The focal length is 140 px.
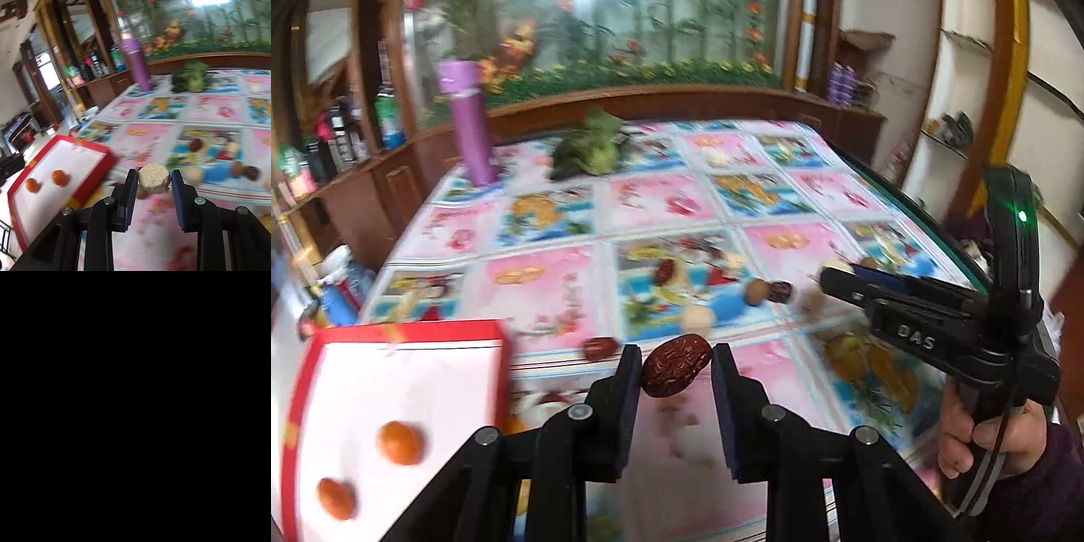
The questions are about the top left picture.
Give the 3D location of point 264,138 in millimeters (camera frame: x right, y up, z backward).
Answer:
(222, -5, -177)

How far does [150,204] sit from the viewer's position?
0.180 m

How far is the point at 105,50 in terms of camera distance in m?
1.420

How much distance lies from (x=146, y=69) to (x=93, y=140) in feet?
1.088

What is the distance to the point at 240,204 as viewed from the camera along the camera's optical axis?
126mm

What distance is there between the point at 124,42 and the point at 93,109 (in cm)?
162.3

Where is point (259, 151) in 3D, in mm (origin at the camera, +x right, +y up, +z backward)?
(194, -26, -165)

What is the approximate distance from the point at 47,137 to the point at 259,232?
3.616 meters

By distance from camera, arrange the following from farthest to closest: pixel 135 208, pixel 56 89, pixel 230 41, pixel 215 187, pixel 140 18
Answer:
pixel 56 89 → pixel 140 18 → pixel 230 41 → pixel 135 208 → pixel 215 187

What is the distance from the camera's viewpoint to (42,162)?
0.367 meters

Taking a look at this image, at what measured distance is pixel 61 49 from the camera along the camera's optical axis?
5.405 ft

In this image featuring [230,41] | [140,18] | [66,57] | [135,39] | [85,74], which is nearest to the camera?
[135,39]

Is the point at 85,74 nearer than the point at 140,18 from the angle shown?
No

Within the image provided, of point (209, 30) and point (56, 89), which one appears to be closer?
point (209, 30)

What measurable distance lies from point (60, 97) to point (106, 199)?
4.726 m

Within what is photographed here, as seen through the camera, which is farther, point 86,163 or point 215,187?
point 86,163

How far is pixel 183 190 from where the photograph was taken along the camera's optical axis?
0.283ft

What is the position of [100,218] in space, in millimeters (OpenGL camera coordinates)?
(-20, -43, -65)

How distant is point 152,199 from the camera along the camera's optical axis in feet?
0.609

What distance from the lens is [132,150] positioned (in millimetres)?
291

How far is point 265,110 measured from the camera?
0.731 feet

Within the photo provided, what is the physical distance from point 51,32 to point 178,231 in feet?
8.156

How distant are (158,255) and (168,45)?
144.0cm
